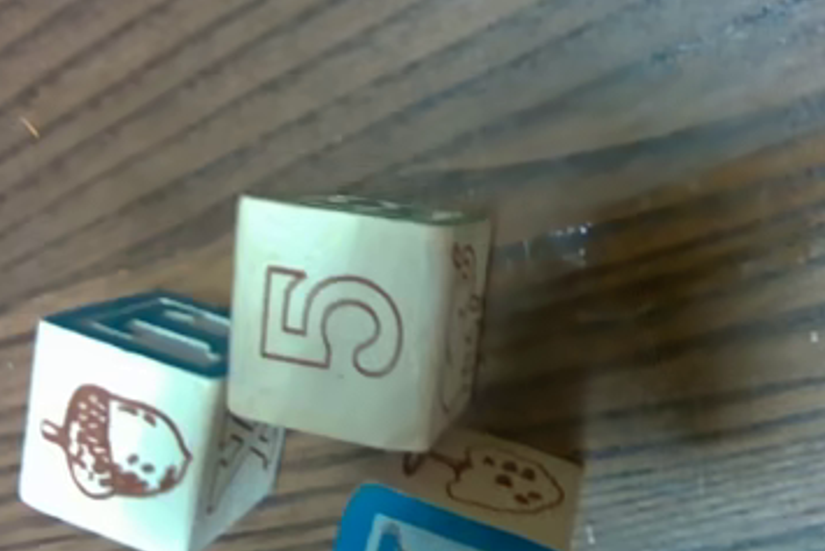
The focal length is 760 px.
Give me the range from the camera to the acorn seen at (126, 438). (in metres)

Approximately 0.110 meters

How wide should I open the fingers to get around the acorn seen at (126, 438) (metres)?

Approximately 0.019 meters

